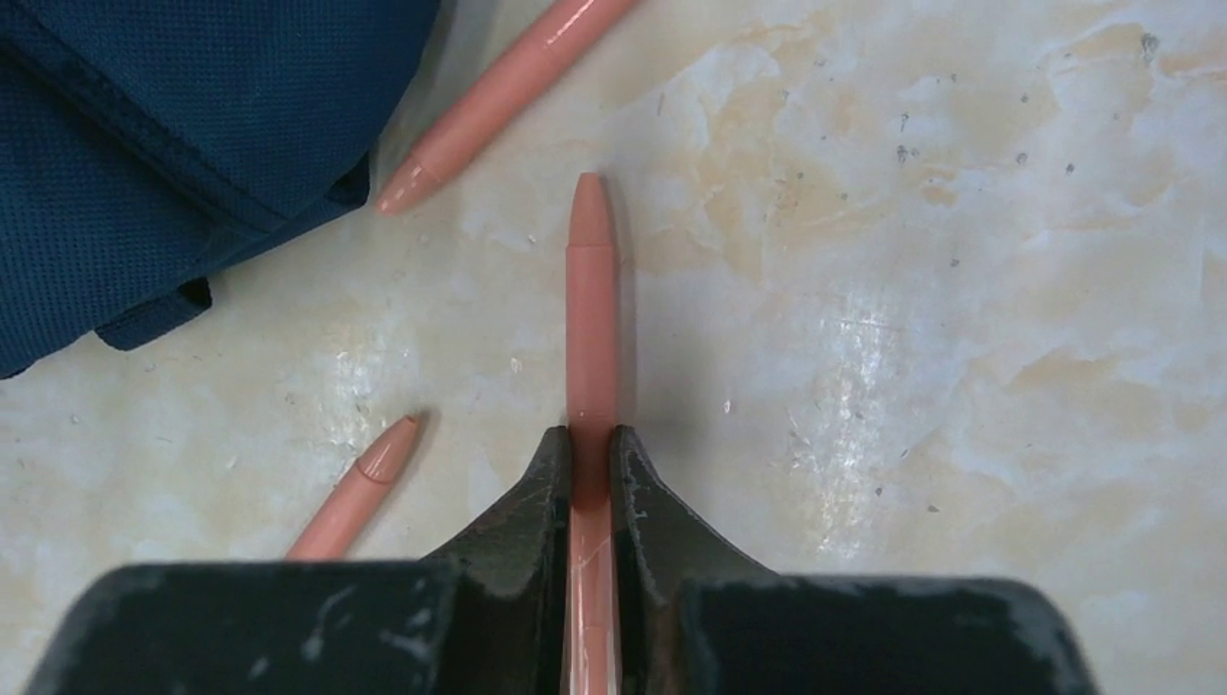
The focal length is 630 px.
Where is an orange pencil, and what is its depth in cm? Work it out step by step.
Pixel: (565, 32)
Opposite edges: (480, 76), (517, 113)
Size in the image = sqrt((517 - 480)^2 + (113 - 76)^2) = 52 px
Actual size ≈ 1.2 cm
Depth = focal length * actual size / size in the image = 630 * 1.2 / 52 = 14.5 cm
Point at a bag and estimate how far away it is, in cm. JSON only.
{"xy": [193, 112], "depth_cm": 10.9}
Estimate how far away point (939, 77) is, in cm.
13.6
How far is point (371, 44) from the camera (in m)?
0.123
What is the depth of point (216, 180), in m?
0.116
